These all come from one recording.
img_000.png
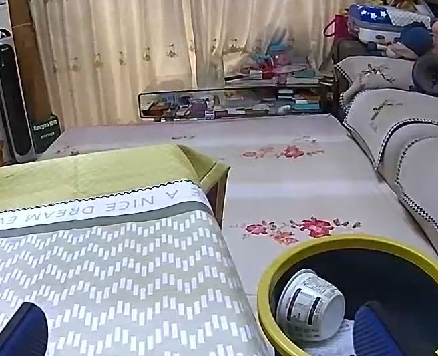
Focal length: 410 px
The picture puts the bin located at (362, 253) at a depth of 0.49 meters.
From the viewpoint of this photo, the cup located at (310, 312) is 0.44 meters away.
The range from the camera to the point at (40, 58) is 2.81 meters.
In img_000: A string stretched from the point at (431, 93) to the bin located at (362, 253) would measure 1.80 meters.
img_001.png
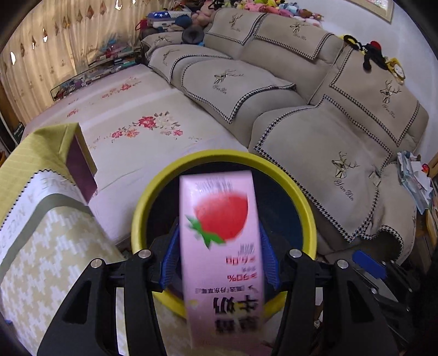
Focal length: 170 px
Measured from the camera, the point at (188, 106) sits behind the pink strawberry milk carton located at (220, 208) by 0.98 meters.
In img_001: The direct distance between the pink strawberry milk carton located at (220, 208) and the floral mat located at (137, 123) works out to 1.06 meters.
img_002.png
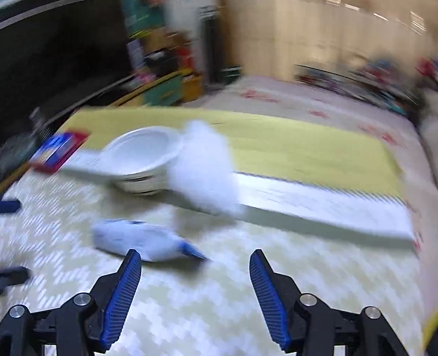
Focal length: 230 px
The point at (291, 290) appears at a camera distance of 0.08 meters.
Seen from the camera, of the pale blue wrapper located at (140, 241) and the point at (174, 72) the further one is the point at (174, 72).
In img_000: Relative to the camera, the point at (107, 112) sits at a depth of 3.00 meters.
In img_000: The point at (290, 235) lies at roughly 1.35 meters from the camera.
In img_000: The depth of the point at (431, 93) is 1.93 meters.
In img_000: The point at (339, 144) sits 2.08 meters from the camera.
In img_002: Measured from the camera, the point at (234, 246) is 0.21 meters away.
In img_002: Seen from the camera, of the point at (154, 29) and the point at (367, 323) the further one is the point at (154, 29).
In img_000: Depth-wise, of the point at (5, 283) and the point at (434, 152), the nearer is the point at (5, 283).
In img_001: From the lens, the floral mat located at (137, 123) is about 0.94 meters away.
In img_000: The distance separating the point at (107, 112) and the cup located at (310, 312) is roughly 2.81 meters.
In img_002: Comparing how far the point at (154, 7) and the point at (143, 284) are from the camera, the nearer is the point at (143, 284).
